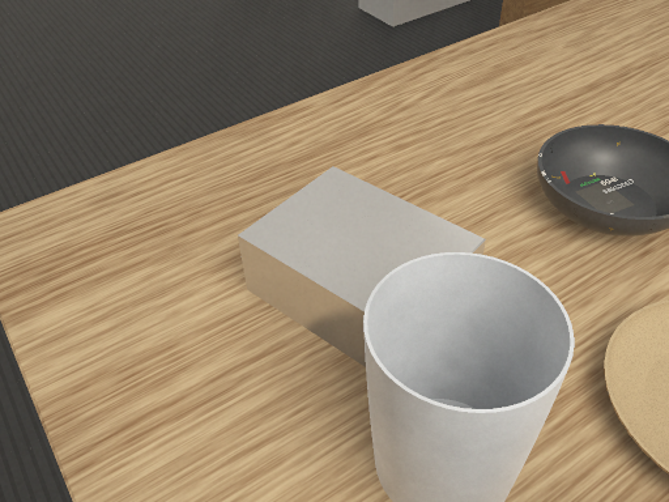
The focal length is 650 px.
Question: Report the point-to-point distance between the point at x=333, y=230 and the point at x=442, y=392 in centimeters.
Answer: approx. 13.3cm

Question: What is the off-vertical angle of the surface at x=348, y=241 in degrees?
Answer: approx. 90 degrees

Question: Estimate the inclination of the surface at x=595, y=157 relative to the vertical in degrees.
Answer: approx. 44 degrees

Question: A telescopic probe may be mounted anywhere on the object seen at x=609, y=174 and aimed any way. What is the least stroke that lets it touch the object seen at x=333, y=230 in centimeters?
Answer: approx. 9.7cm

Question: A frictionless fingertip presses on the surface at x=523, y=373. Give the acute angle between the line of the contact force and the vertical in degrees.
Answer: approx. 87 degrees

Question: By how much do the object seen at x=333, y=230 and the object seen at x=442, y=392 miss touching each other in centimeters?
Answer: approx. 1.4cm

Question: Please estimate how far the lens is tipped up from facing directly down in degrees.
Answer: approx. 47 degrees

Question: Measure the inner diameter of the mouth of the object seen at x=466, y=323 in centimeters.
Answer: approx. 9.3cm

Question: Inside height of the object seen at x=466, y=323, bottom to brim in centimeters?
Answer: approx. 12.1cm

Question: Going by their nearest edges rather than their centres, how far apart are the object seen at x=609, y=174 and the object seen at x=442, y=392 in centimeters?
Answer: approx. 17.7cm

